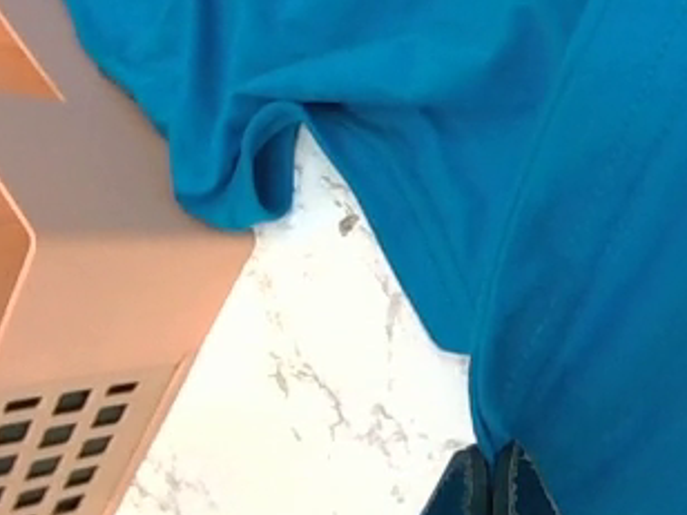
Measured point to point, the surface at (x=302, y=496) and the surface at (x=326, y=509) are 0.5 inches apart.
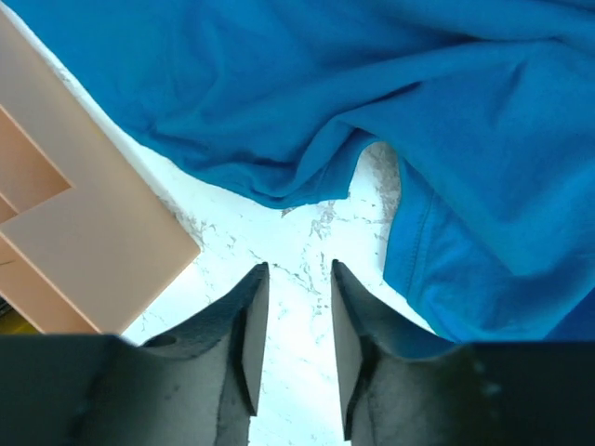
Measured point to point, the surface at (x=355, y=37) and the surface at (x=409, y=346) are 5.0 inches apart.
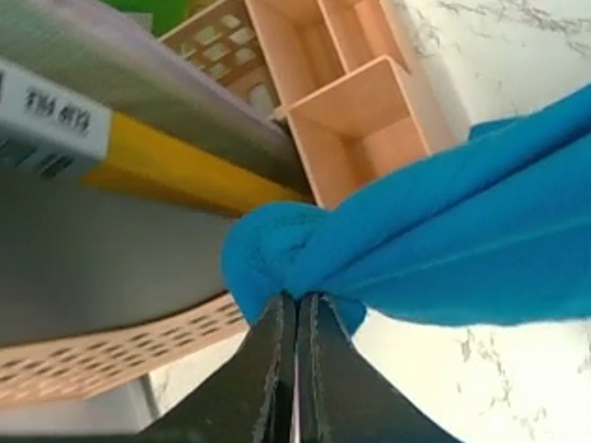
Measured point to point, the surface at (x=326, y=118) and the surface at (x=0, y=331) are 8.0 inches apart.
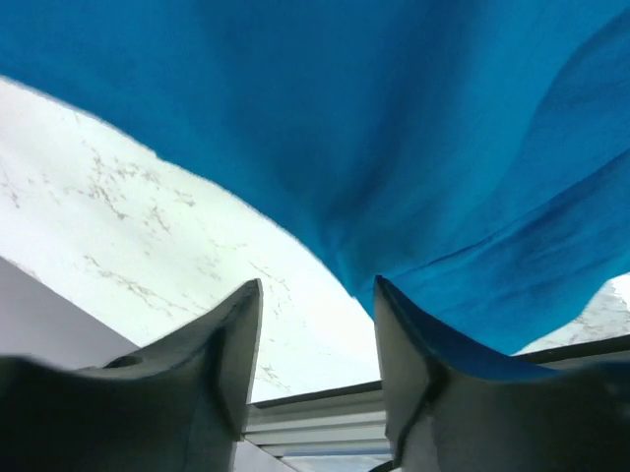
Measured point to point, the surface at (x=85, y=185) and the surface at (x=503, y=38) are 8.4 inches apart.
